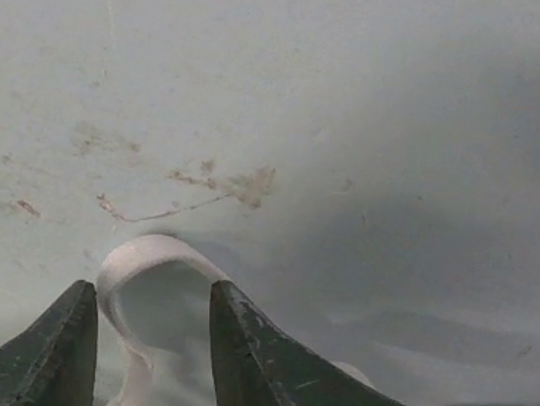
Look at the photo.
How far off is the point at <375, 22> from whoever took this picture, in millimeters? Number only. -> 142
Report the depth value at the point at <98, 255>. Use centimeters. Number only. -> 14.8
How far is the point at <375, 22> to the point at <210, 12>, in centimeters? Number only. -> 3.6
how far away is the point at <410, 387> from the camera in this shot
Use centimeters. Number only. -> 19.4
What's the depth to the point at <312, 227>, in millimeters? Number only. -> 161
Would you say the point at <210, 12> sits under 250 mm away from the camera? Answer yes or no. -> yes
